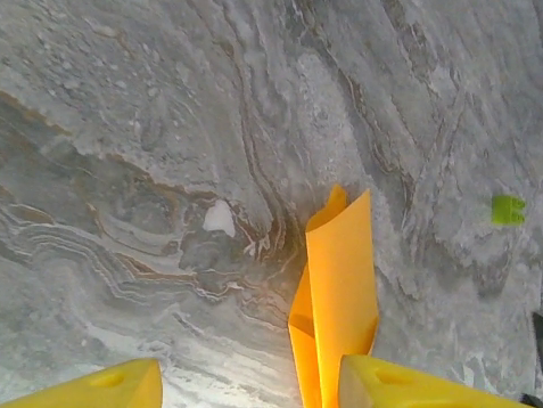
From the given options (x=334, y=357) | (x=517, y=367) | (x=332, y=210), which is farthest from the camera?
(x=517, y=367)

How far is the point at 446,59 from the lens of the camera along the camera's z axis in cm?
43.4

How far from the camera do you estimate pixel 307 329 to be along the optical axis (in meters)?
0.273

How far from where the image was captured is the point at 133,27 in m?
0.200

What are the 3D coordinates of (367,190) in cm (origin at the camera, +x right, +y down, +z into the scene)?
(6.9, -0.9, 33.0)

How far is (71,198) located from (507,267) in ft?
1.703

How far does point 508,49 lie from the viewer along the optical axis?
55.6 cm

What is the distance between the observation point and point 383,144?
35.0cm

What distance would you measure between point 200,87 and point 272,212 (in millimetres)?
82

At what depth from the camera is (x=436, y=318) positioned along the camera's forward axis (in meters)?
0.413

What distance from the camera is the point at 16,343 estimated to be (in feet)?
0.531

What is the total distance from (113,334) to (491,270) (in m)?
0.446

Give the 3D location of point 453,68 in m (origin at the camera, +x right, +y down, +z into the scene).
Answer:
(0.175, -0.130, 0.444)

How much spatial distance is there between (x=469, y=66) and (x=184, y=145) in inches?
14.52

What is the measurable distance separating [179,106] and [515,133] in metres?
0.496

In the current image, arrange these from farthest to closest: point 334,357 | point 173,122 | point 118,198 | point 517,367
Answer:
point 517,367, point 334,357, point 173,122, point 118,198

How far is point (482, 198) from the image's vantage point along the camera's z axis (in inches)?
19.31

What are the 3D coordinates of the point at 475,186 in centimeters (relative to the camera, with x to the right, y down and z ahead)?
(21.1, -1.8, 47.8)

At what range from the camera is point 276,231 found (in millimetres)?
264

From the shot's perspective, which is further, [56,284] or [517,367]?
[517,367]

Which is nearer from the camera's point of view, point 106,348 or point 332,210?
point 106,348

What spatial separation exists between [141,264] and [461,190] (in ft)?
1.162
